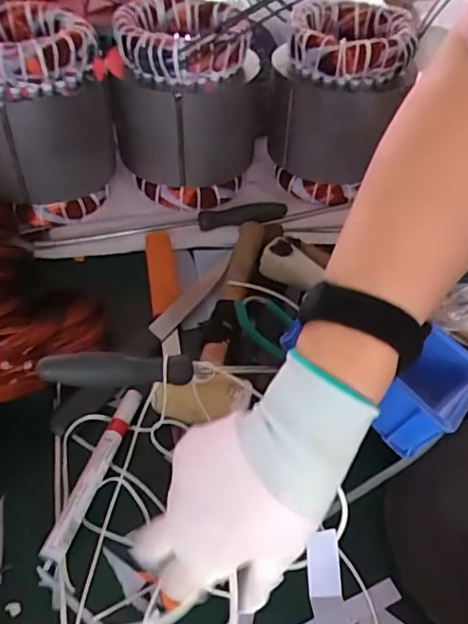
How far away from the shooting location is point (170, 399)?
1.295 feet

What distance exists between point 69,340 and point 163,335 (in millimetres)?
91

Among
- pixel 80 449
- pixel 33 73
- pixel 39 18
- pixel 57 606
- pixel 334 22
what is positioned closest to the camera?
pixel 57 606

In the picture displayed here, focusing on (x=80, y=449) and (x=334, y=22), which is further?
(x=334, y=22)

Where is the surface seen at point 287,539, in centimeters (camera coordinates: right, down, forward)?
(2.9, 12.4, 27.4)

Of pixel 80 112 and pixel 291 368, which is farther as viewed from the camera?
pixel 80 112

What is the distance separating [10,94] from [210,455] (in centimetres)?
40.4

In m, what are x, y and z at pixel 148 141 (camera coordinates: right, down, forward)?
(-0.091, -0.178, 0.586)

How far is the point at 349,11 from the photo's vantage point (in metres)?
0.625

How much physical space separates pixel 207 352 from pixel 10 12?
39.9 centimetres

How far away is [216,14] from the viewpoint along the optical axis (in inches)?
24.20

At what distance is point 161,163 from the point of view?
598 mm

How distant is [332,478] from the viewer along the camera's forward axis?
0.277 metres

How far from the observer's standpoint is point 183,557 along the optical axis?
277 mm

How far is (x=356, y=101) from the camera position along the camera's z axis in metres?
0.586

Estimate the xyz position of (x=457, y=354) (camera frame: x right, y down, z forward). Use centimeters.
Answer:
(18.6, 3.6, 43.0)

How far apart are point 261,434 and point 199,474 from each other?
0.040 metres

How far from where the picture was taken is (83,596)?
12.70 inches

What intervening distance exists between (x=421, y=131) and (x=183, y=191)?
380 mm

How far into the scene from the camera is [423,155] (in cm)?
28.4

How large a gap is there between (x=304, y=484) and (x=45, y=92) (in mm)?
441

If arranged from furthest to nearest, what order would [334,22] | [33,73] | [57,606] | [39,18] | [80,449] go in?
[334,22]
[39,18]
[33,73]
[80,449]
[57,606]

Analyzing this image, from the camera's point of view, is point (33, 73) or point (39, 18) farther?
point (39, 18)
